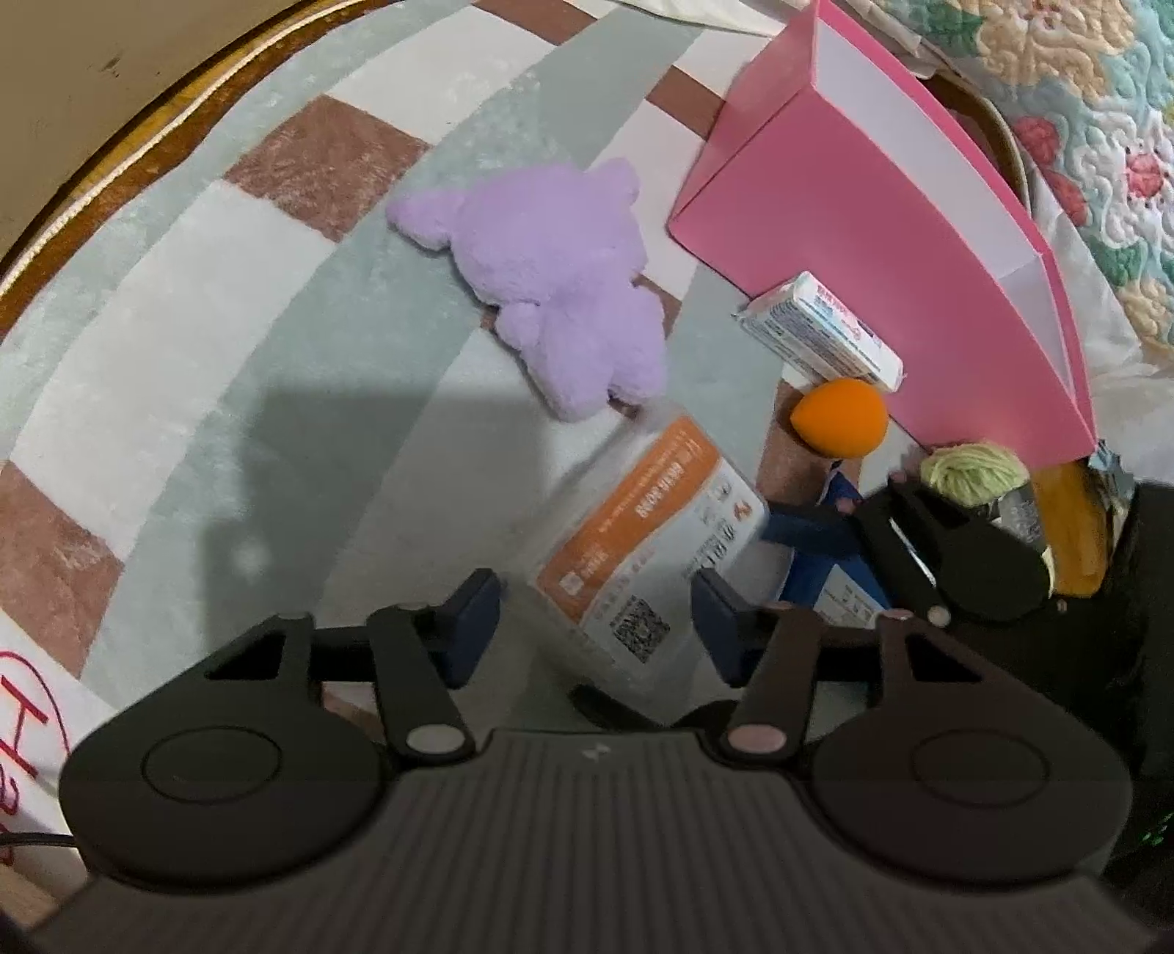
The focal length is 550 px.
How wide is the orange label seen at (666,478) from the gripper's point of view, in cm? 1.8 centimetres
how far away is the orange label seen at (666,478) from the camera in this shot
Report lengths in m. 0.173 metres
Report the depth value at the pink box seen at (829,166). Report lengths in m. 0.182 metres
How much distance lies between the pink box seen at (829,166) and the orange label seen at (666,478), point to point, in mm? 141 millimetres
